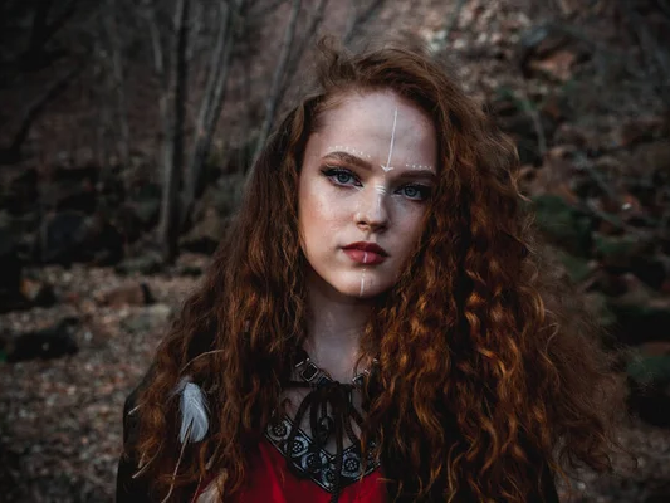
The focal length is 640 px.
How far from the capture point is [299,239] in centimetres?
164

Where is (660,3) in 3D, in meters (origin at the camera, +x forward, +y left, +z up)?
(2.89, -1.48, 1.13)

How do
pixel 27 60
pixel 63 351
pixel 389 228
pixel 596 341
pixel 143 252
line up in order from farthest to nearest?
pixel 143 252
pixel 27 60
pixel 63 351
pixel 596 341
pixel 389 228

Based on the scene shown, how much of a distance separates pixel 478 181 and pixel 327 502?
0.88 meters

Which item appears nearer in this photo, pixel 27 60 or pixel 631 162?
pixel 27 60

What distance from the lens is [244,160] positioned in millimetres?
10315

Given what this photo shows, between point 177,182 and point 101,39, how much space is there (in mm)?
5126

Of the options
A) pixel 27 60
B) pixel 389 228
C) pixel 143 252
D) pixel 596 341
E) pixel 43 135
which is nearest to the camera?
pixel 389 228

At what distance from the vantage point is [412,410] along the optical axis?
1586 millimetres

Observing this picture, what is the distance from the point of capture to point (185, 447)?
154cm

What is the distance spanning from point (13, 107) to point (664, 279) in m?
12.7

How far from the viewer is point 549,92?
447 inches

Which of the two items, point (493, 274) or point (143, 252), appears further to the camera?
point (143, 252)

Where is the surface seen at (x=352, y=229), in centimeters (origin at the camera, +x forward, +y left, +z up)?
(147, -4, 5)

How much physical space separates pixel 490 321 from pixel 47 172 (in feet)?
35.0

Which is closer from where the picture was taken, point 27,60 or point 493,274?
point 493,274

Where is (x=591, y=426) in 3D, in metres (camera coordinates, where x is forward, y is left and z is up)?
(1.69, -0.68, -0.47)

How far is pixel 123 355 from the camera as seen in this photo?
556 centimetres

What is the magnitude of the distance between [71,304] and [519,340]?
5905mm

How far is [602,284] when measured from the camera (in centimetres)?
584

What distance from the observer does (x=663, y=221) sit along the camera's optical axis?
22.6 feet

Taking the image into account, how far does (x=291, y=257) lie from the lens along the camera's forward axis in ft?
5.54

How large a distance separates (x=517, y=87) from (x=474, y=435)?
37.9ft
